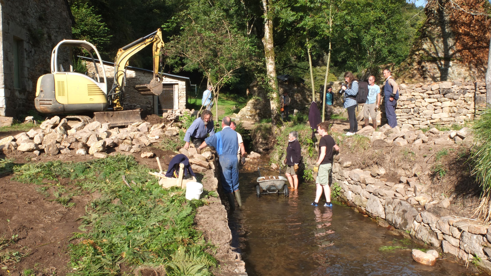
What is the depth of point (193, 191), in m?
5.74
